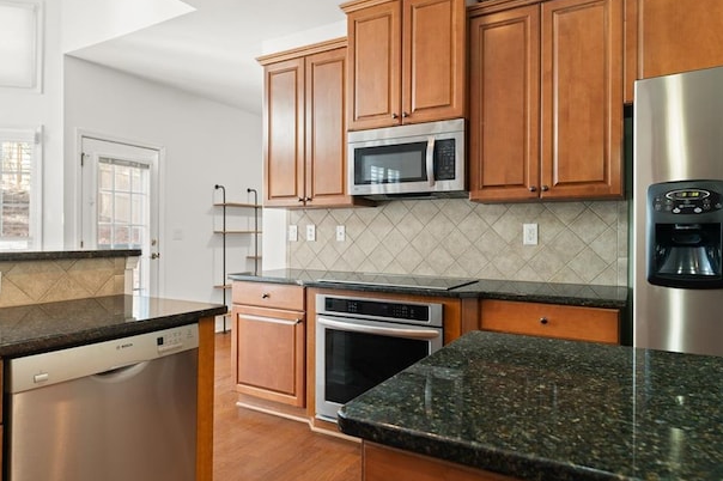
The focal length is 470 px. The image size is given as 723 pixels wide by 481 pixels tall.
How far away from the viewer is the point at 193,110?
5238 mm

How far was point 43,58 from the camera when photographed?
4071 millimetres

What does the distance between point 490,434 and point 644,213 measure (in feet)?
5.56

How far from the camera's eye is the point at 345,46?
10.1ft

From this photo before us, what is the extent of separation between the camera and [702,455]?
1.86ft

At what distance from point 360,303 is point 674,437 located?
206 cm

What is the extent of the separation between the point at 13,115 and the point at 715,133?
4887mm

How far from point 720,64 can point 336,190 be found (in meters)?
2.06

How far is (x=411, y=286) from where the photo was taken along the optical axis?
8.12ft

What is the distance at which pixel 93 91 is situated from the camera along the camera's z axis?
13.9ft

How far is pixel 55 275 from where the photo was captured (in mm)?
1840

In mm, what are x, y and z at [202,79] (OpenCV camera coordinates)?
(-1586, -1609, 4706)

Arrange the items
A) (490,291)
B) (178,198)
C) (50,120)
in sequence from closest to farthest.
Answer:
1. (490,291)
2. (50,120)
3. (178,198)

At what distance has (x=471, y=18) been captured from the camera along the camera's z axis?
268cm

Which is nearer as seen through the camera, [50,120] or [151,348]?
[151,348]

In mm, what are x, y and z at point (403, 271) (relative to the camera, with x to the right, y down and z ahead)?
(286, 206, 3201)

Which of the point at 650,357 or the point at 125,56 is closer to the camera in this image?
the point at 650,357

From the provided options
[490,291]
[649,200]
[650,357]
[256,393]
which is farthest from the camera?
[256,393]

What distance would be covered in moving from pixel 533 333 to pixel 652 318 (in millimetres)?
489

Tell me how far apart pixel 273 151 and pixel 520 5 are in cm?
181

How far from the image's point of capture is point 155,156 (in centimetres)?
484

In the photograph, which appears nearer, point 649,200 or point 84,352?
point 84,352

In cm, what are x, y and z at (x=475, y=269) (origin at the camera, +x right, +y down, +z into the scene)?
(71, 18, 296)
